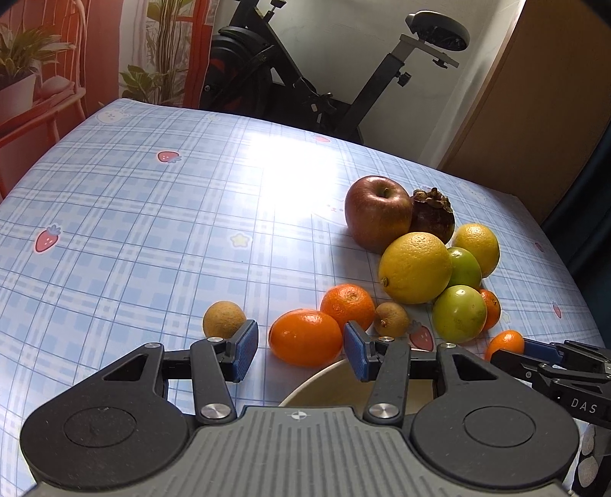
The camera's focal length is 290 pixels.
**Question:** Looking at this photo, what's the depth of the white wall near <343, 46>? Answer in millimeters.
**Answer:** 943

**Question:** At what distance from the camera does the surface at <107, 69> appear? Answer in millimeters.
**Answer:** 504

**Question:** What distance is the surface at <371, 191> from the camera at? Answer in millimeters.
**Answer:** 229

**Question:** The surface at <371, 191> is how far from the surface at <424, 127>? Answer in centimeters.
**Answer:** 109.0

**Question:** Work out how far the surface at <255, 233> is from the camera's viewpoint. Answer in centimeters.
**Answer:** 23.6

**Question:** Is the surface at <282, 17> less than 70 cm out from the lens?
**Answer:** no

